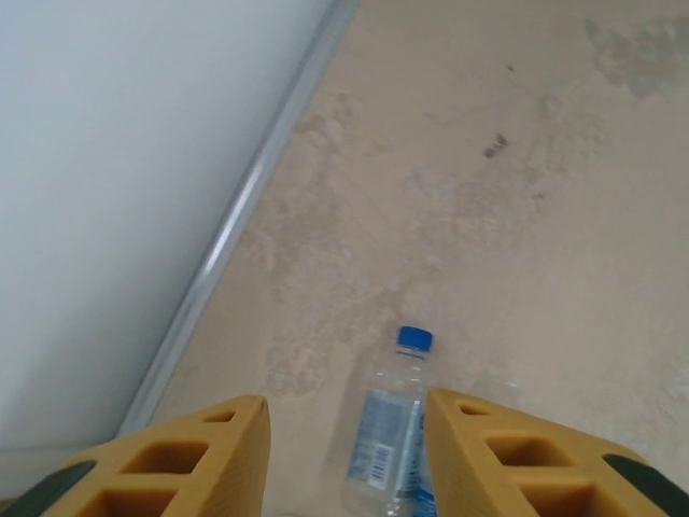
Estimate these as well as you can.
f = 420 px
(1) From the camera, how far is the blue-capped bottle at (390, 439)?
A) 0.652 m
B) 0.183 m
C) 0.345 m
D) 1.231 m
Solution: C) 0.345 m
(2) Estimate how far from the lens the spot at pixel (375, 214) is.
A) 0.167 m
B) 0.338 m
C) 0.482 m
D) 0.237 m
Solution: C) 0.482 m
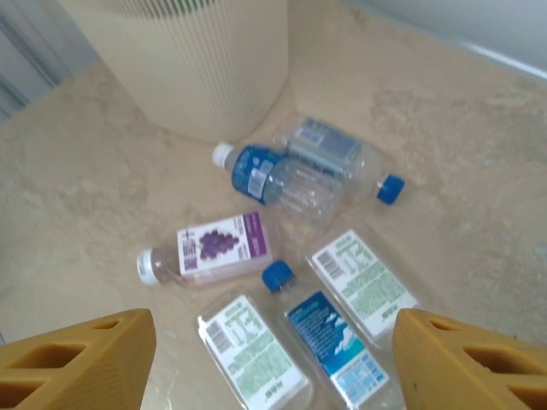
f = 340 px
(3) From the camera, how far is the spot at pixel (336, 161)?
A) 0.555 m
B) 0.259 m
C) 0.379 m
D) 0.177 m
Solution: C) 0.379 m
(4) Estimate how far from the lens the purple-labelled bottle at (218, 248) is.
A) 0.706 m
B) 0.357 m
Solution: B) 0.357 m
